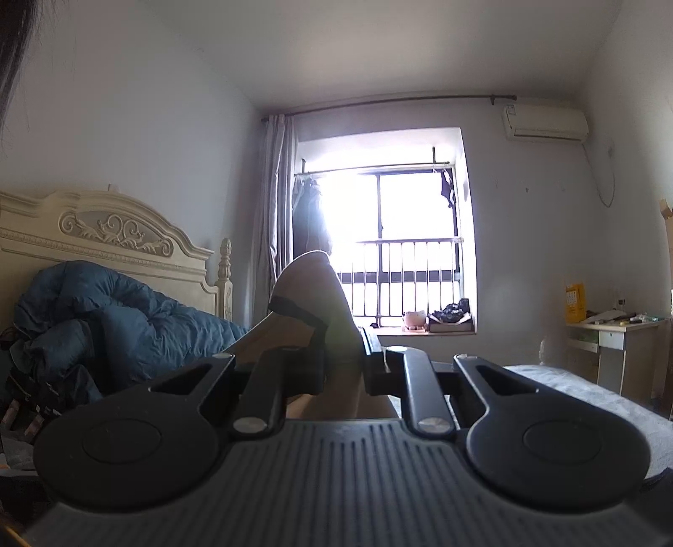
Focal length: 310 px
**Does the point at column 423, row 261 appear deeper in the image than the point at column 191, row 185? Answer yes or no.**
yes

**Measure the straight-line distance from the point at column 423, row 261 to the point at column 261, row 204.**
1.6m

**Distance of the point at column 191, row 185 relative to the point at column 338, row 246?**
1.5m

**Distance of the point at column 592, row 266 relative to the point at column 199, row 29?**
3.3m

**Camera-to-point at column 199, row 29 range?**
1.5m

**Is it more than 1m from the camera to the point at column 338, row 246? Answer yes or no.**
yes

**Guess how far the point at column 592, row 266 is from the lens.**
1.8m

